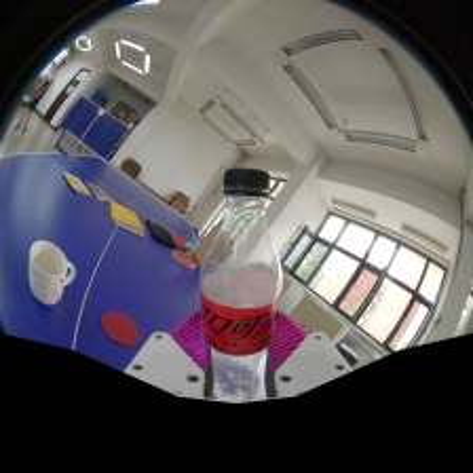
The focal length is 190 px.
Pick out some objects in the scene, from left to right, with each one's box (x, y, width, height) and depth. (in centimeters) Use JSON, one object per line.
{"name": "red round coaster", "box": [101, 313, 38, 33], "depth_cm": 29.2}
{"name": "yellow book", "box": [110, 201, 34, 35], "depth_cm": 84.9}
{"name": "brown chair", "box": [120, 158, 21, 21], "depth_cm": 484.9}
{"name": "black table tennis paddle", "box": [146, 220, 46, 31], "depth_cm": 106.6}
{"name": "brown chair", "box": [169, 192, 21, 21], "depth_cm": 611.6}
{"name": "red round coaster", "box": [171, 249, 25, 19], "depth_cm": 99.8}
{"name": "red round coaster", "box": [171, 234, 21, 17], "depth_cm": 120.7}
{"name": "cardboard box", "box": [192, 226, 28, 40], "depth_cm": 121.2}

